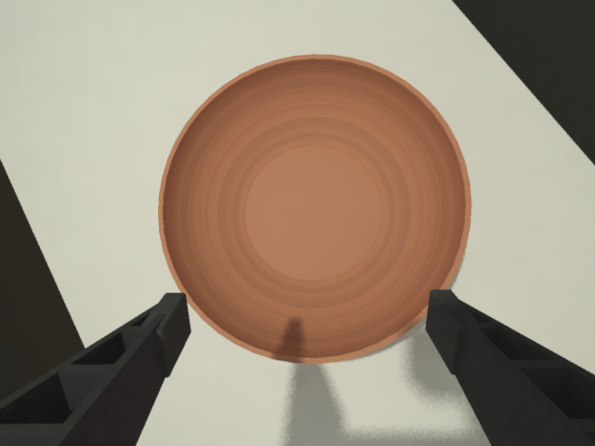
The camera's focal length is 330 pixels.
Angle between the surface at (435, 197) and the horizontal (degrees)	48
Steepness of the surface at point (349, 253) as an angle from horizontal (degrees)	0
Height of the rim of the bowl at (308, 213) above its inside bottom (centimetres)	6
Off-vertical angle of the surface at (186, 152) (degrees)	17
